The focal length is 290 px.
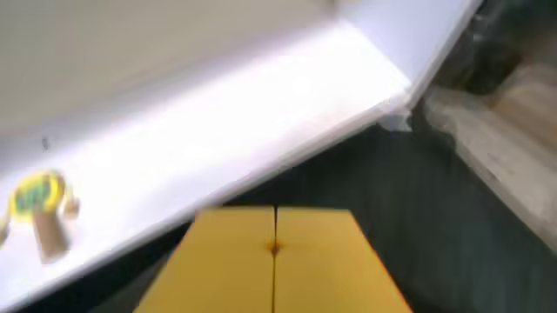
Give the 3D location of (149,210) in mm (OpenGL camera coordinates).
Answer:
(-134, -54, -297)

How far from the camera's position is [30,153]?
0.335 m

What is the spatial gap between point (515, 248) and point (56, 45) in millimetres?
570

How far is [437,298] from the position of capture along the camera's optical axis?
326 millimetres

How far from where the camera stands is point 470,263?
1.099ft

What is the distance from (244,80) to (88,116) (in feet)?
0.667

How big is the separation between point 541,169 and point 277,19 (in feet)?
1.381

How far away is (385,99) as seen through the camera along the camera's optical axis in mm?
353

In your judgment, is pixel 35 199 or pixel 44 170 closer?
pixel 35 199

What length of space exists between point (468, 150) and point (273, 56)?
0.304m

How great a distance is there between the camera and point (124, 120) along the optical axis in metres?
0.352

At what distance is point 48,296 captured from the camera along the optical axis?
0.336 metres

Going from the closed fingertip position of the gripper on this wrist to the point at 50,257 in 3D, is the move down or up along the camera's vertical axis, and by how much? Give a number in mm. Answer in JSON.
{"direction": "down", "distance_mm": 66}

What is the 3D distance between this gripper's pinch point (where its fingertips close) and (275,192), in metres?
0.297

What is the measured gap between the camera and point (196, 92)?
0.369 metres

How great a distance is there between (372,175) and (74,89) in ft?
1.310

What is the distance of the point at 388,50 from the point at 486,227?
25.6cm

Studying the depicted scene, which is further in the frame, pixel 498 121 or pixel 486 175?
pixel 498 121

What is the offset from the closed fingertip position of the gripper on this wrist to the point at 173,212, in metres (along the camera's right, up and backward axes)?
(-0.108, -0.025, -0.196)

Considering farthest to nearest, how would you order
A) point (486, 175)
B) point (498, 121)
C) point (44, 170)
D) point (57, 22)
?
point (498, 121) → point (486, 175) → point (44, 170) → point (57, 22)

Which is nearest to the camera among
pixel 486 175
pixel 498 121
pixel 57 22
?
pixel 57 22

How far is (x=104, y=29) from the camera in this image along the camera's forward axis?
314 mm

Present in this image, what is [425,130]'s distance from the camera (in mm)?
418

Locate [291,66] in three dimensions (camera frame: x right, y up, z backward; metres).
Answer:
(0.020, 0.125, -0.383)

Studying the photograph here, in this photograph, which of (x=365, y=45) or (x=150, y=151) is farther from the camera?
(x=365, y=45)

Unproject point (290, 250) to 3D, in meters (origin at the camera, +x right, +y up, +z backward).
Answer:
(0.004, -0.025, -0.078)

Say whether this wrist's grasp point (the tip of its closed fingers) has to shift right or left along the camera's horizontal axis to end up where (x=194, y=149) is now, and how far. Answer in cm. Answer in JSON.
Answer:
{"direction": "left", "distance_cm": 9.6}
